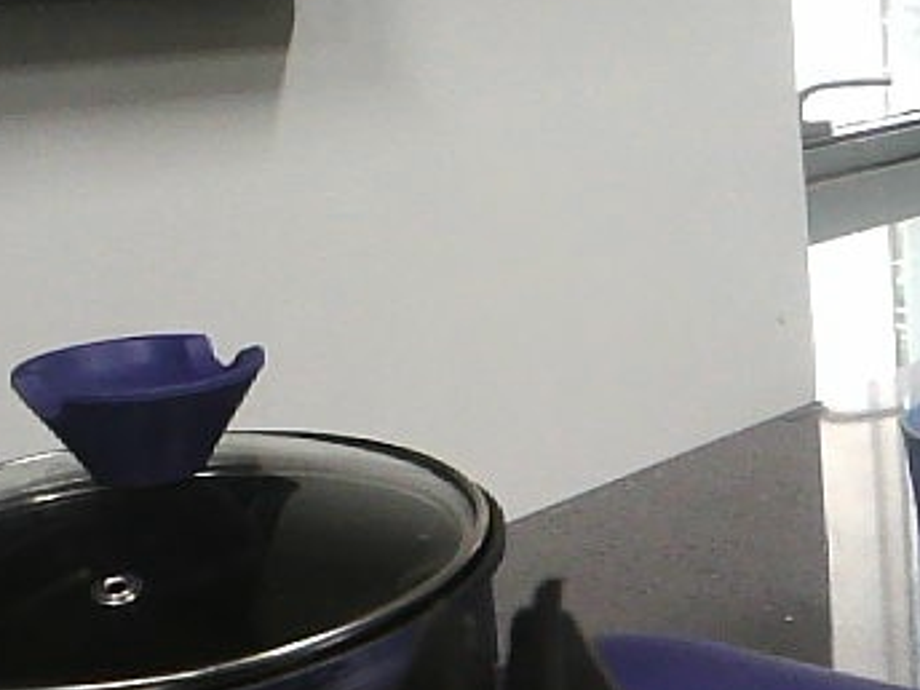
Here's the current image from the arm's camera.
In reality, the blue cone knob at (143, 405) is 46 millimeters wide.
